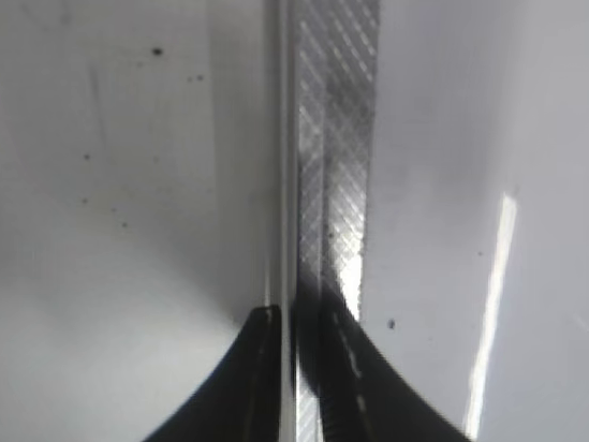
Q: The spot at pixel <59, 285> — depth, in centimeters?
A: 11.4 cm
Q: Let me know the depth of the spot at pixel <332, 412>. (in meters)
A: 0.099 m
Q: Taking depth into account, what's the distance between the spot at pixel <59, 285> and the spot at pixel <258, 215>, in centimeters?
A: 4.5 cm
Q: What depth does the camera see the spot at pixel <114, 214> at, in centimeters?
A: 11.0 cm
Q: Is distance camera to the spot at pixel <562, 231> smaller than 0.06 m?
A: Nope
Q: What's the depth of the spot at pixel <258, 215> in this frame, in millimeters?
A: 117 mm
